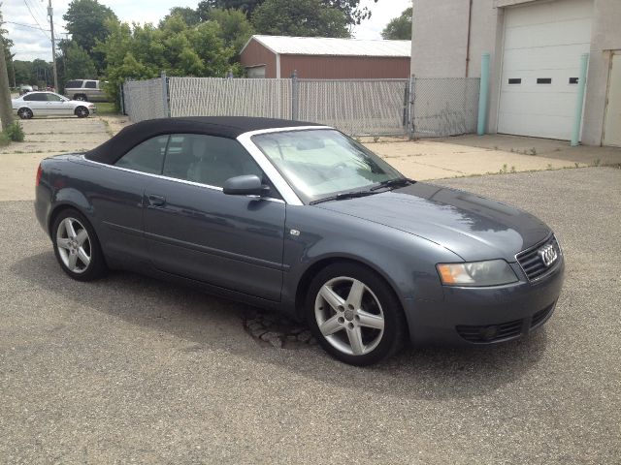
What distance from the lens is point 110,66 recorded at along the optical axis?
111ft

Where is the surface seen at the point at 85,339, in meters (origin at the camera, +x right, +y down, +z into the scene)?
(-1.49, 0.71, 3.98)

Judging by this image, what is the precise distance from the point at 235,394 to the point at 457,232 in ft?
5.21

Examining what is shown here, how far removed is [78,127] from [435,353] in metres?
23.5

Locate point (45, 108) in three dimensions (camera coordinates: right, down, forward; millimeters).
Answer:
(-13664, -6370, 30922)

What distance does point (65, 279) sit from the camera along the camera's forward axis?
5172mm

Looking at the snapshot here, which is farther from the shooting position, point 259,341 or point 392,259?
point 259,341

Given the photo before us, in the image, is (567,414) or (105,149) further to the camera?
(105,149)

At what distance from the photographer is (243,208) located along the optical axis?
399 centimetres

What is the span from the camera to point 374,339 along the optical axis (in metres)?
3.61

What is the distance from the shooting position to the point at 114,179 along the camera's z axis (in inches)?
186

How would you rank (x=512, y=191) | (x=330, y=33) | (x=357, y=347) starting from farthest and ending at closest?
(x=330, y=33) → (x=512, y=191) → (x=357, y=347)

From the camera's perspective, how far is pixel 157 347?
3.89 metres

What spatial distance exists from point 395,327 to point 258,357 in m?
0.90

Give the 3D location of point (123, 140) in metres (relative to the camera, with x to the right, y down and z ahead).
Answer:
(-1.53, -0.75, 4.91)

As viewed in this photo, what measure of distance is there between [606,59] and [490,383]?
14569mm

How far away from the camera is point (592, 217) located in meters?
7.79

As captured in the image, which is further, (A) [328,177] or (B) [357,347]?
(A) [328,177]

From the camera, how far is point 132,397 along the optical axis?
3.25m

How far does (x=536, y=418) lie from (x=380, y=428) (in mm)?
818

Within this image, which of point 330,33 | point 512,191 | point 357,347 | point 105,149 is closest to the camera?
point 357,347

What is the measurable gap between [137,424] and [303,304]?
4.25 feet

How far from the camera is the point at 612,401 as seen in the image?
3.24 m
